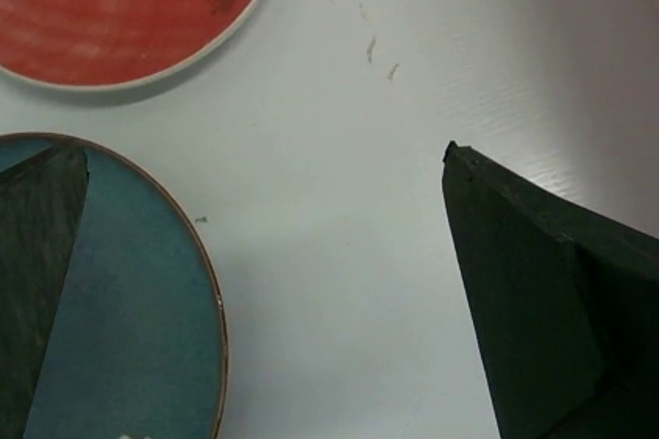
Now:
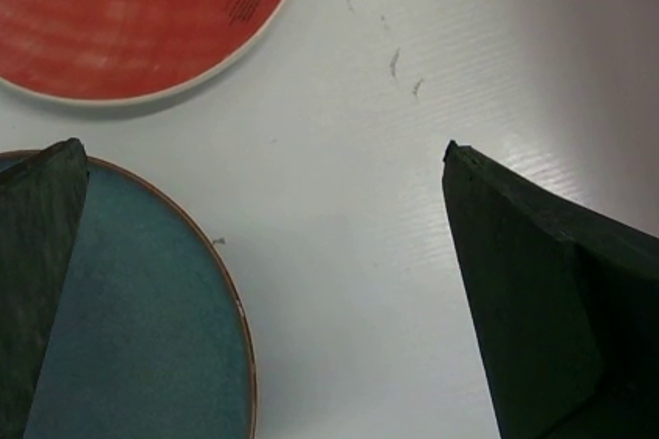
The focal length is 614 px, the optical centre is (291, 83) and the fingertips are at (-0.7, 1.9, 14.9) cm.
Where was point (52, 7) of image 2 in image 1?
[51, 1]
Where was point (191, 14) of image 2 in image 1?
[177, 5]
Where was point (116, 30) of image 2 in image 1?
[108, 21]
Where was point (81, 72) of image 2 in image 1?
[76, 61]
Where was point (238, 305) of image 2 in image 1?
[214, 285]
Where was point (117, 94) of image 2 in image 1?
[107, 80]
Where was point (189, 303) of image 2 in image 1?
[176, 289]
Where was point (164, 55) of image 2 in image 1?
[152, 43]
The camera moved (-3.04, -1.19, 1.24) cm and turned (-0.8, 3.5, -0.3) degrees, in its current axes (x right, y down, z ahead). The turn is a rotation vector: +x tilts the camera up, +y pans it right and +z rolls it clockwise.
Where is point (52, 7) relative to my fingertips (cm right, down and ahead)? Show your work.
Match in image 1: (51, 1)
Lens distortion: small
Without the rotation = (51, 1) rotated by (0.8, -3.5, 0.3) degrees = (7, -11)
Disparity in x = 7 - 52 = -45 px
Pixels from centre = 7 - 291 = -284 px
Depth = (focal length * move right - pixels from centre * move ahead) / disparity = (614 * (-3.04) - (-284) * 1.24) / (-45) = (-1866.56 - (-352.16)) / (-45) = -1514.4 / (-45) = 33.7 cm
Right of the camera = (x - centre x) * depth / focal length = (52 - 291) * 33.7 / 614 = -13.1 cm
Down from the camera = (y - centre y) * depth / focal length = (7 - 83) * 33.7 / 614 = -4.2 cm
From the fingertips = (right, down, depth) - fingertips = (-13.1, -4.2, 33.7) - (-0.7, 1.9, 14.9) = (-12.4, -6.1, 18.8) cm
Is that point where the fingertips would close? no
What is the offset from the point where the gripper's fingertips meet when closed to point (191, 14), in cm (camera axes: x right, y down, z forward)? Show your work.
Match in image 1: (177, 5)
Lens distortion: small
Without the rotation = (177, 5) rotated by (0.8, -3.5, 0.3) degrees = (138, -6)
Disparity in x = 138 - 191 = -53 px
Pixels from centre = 138 - 291 = -153 px
Depth = (focal length * move right - pixels from centre * move ahead) / disparity = (614 * (-3.04) - (-153) * 1.24) / (-53) = (-1866.56 - (-189.72)) / (-53) = -1676.84 / (-53) = 31.6 cm
Right of the camera = (x - centre x) * depth / focal length = (191 - 291) * 31.6 / 614 = -5.1 cm
Down from the camera = (y - centre y) * depth / focal length = (14 - 83) * 31.6 / 614 = -3.6 cm
From the fingertips = (right, down, depth) - fingertips = (-5.1, -3.6, 31.6) - (-0.7, 1.9, 14.9) = (-4.4, -5.5, 16.7) cm
Is that point where the fingertips would close? no
